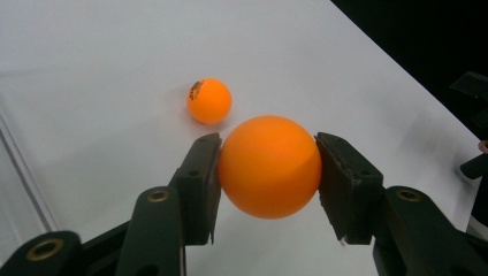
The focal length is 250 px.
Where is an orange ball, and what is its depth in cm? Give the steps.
Pixel: (269, 162)
Edge pixels: (269, 116), (269, 217)
Apparent size = 217 - 116 = 101 px
True size ≈ 3.5 cm
Depth = focal length * true size / apparent size = 250 * 3.5 / 101 = 8.7 cm
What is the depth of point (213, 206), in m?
0.08
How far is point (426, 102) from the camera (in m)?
0.44
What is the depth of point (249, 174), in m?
0.08
